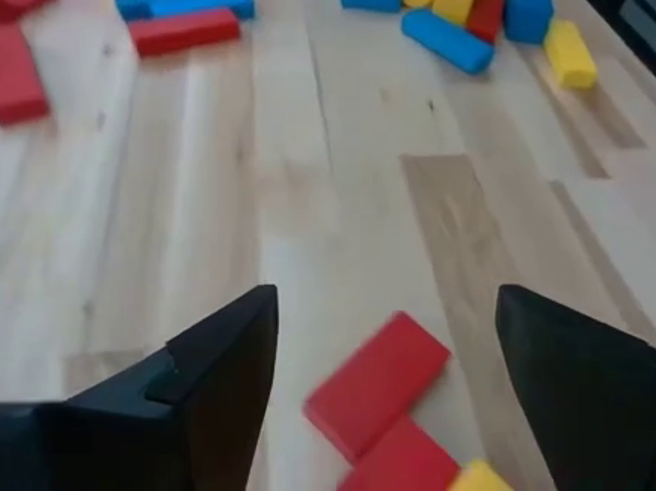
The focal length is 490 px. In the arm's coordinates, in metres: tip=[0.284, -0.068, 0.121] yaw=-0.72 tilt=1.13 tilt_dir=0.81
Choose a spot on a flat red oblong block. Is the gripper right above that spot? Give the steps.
Flat red oblong block: at (377, 383)
Spot straight below the gripper: (347, 461)
Gap right in the picture: about 0.012 m
Gap up in the picture: about 0.029 m
Picture right, in the arm's axes = (cos(yaw), sin(yaw)) = (cos(-0.72), sin(-0.72)) = (0.752, -0.659)
Picture up, in the arm's axes = (-sin(yaw), cos(yaw)) = (0.659, 0.752)
Move = gap right * picture right + gap up * picture up = 0.012 * (0.752, -0.659) + 0.029 * (0.659, 0.752) = (0.028, 0.014) m
Target = tip + move = (0.284, -0.068) + (0.028, 0.014) = (0.312, -0.054) m
Distance to move = sqrt(0.028^2 + 0.014^2) = 0.031 m
Lined up (within 0.02 m)? 0.031 >= 0.02, so no
